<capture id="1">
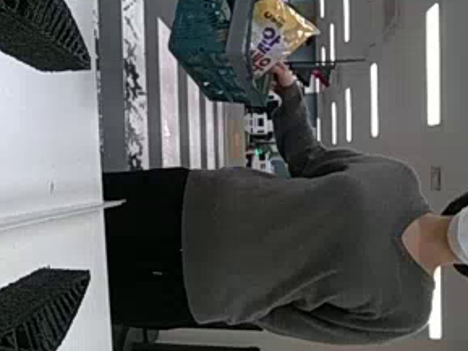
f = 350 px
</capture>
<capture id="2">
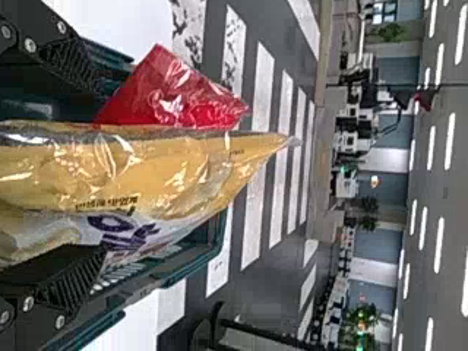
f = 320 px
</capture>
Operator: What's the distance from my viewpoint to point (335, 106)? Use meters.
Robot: 6.40m
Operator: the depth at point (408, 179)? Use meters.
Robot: 13.16m
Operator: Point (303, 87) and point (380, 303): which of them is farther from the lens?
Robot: point (380, 303)
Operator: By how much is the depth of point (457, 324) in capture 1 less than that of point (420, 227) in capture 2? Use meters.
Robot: 6.48m
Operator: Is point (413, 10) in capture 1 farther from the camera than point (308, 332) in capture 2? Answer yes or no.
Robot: no
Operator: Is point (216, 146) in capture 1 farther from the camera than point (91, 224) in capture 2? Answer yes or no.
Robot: yes
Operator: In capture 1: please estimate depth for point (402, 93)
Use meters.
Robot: 4.79m
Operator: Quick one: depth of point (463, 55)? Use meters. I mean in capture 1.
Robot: 3.19m
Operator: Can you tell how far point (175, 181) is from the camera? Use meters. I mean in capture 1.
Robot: 0.84m
